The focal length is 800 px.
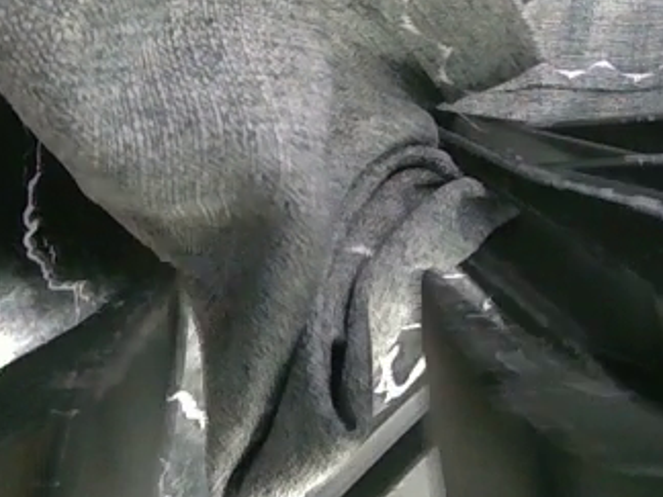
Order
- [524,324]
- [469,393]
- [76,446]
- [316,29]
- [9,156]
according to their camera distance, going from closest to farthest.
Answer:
[76,446]
[469,393]
[9,156]
[316,29]
[524,324]

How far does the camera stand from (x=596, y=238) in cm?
15.7

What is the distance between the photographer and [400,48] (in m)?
0.17

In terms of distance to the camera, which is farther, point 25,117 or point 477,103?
point 477,103

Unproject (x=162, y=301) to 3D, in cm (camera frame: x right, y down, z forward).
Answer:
(-2.5, 0.8, 12.1)

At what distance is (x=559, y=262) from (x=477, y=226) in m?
0.02

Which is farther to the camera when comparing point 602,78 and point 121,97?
point 602,78

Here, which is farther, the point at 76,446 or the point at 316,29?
the point at 316,29

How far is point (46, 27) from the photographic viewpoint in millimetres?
110

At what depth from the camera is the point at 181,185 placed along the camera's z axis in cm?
12.9

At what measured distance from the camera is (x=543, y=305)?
173 mm

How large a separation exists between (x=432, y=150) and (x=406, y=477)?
0.16 metres

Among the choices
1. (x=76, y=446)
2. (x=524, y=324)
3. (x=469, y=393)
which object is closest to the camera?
(x=76, y=446)

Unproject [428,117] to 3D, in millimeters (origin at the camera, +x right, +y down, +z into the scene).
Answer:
(22, -30, 179)

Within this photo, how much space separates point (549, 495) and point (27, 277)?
100 mm

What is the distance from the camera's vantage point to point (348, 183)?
6.27 inches

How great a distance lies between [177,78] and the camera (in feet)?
0.41

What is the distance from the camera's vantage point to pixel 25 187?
0.430ft

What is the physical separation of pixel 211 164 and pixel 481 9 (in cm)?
6.9

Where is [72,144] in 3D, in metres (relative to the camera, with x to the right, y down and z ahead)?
(-0.040, -0.016, 0.120)

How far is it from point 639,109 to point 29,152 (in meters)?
0.14

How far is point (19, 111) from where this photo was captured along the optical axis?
118mm

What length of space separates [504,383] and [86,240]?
8.5 cm
